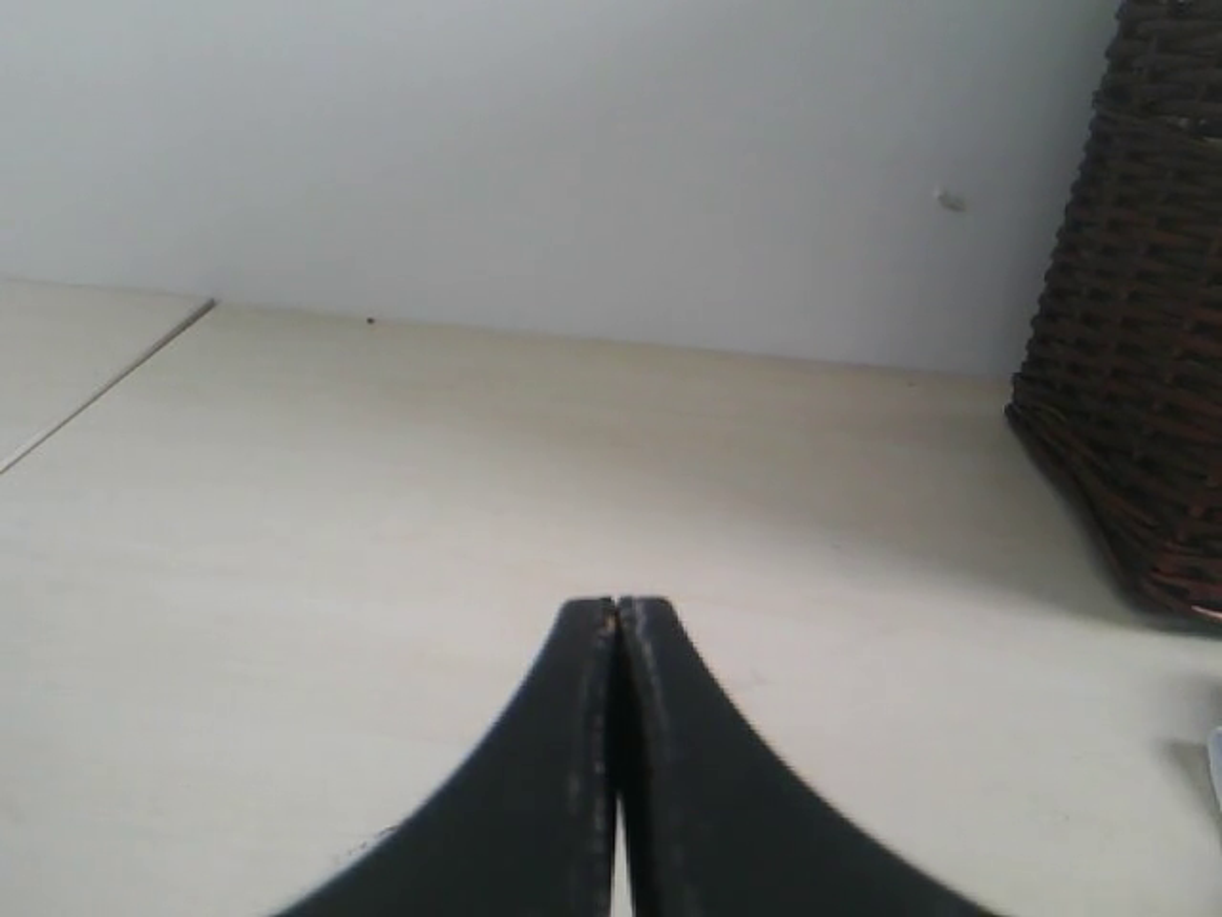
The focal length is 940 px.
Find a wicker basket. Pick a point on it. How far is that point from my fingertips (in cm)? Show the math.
Where the fingertips would meet: pixel (620, 666), depth ≈ 12.0 cm
Wicker basket: pixel (1117, 386), depth ≈ 49.0 cm
Forward = object depth - fingertip depth = 49.0 - 12.0 = 37.0 cm
Right of the fingertips ≈ 26.2 cm
Down from the fingertips ≈ -4.7 cm
Distance = sqrt(forward^2 + right^2 + down^2) = sqrt(37.0^2 + 26.2^2 + (-4.7)^2) = 45.6 cm
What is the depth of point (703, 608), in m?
0.443
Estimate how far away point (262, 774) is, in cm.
34.8
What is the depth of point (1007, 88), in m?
0.587
